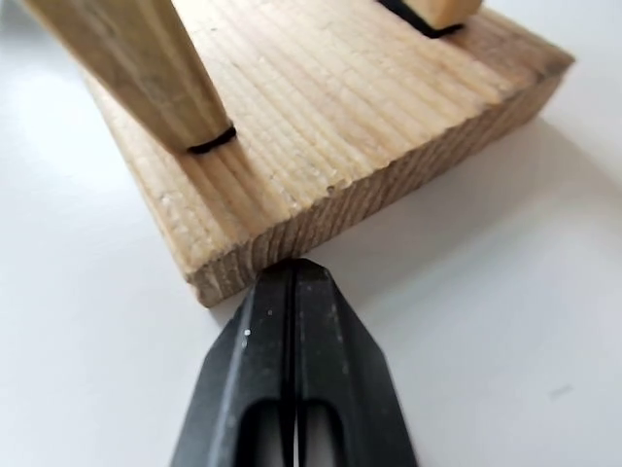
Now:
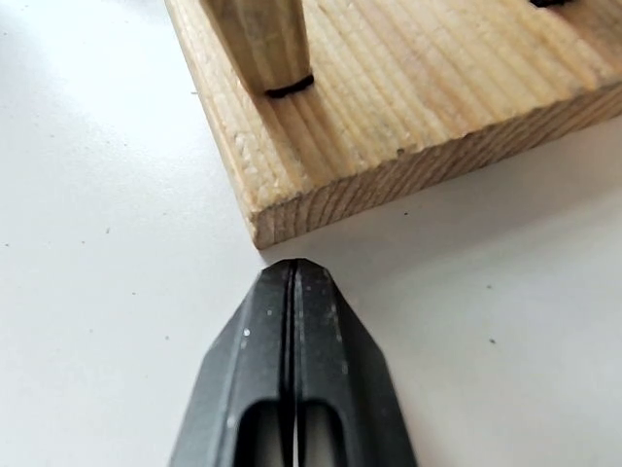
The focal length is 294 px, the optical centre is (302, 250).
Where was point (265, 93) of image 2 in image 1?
moved
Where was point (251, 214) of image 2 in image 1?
moved
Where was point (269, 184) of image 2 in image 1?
moved
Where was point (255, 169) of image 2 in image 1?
moved
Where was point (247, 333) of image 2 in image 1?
on the gripper
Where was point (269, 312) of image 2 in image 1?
on the gripper
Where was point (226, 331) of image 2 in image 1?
on the gripper
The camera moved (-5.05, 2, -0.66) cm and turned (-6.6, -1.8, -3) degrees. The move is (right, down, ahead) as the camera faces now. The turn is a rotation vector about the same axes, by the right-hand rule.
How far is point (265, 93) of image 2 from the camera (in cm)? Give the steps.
In image 1: it moved, so can't triangulate
Estimated depth ≈ 8.5 cm
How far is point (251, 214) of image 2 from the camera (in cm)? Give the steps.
In image 1: it moved, so can't triangulate
Estimated depth ≈ 7.9 cm
